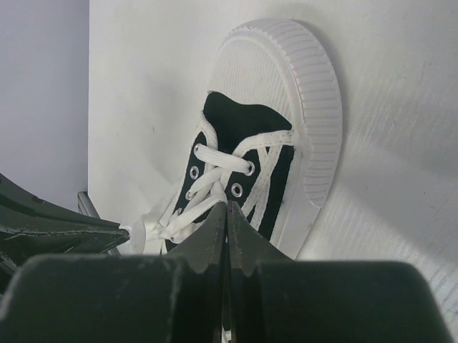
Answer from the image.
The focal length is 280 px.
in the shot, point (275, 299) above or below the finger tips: below
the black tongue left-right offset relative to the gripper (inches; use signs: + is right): 0.2
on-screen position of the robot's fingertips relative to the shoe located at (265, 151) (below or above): below
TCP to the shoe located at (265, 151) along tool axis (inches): 1.0
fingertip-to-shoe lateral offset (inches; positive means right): 0.8
